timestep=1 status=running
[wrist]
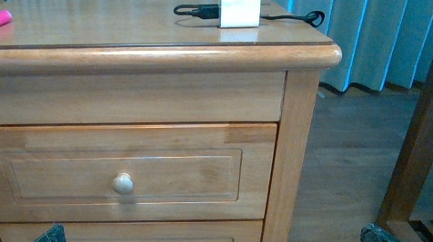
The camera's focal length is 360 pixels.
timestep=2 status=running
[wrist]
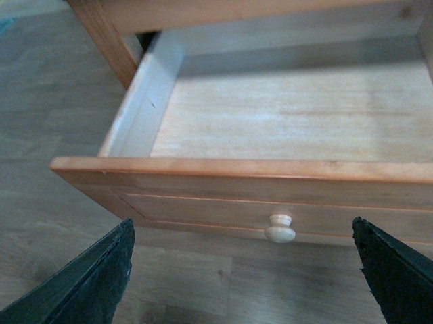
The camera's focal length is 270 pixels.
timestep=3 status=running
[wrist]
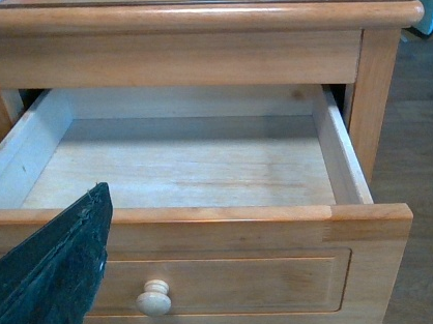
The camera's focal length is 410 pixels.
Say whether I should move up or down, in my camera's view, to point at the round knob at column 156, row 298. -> down
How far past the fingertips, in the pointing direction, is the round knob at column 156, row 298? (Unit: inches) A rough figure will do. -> roughly 4 inches
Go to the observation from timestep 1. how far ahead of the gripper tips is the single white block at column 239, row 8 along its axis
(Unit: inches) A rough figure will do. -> roughly 15 inches
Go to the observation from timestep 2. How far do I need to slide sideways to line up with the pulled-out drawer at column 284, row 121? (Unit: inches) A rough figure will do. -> right 3 inches
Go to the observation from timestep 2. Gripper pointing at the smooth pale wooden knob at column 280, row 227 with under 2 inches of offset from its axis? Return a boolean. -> false
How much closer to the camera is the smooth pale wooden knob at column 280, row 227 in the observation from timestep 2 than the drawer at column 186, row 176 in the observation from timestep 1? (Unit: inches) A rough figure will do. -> 9 inches
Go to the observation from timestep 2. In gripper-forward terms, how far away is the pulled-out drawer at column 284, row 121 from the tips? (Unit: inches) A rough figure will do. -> roughly 9 inches
